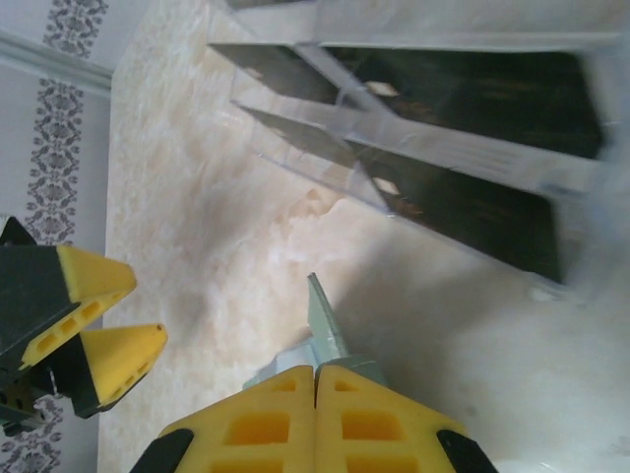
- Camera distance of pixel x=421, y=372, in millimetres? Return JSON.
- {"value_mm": 177}
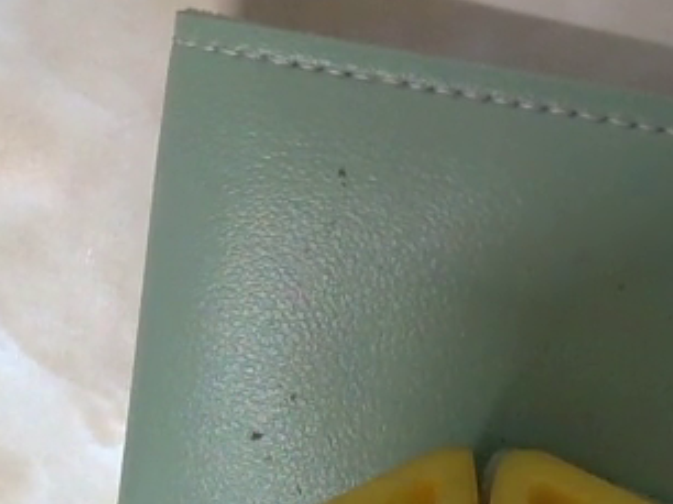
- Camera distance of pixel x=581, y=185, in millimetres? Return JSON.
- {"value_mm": 85}
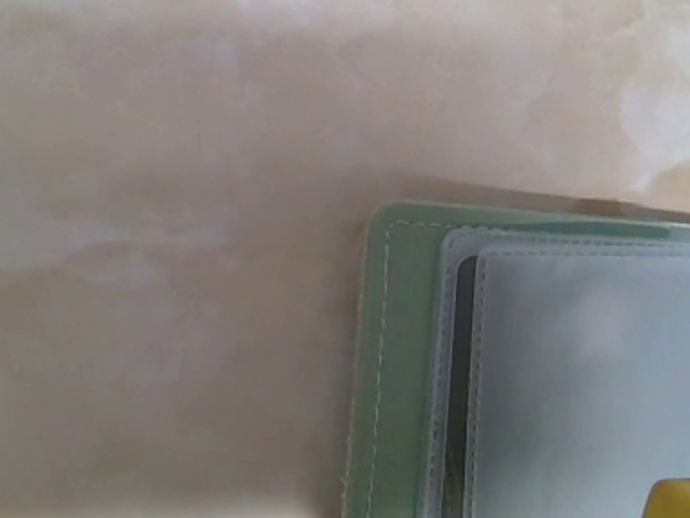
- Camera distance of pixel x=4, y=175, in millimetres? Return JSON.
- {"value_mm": 111}
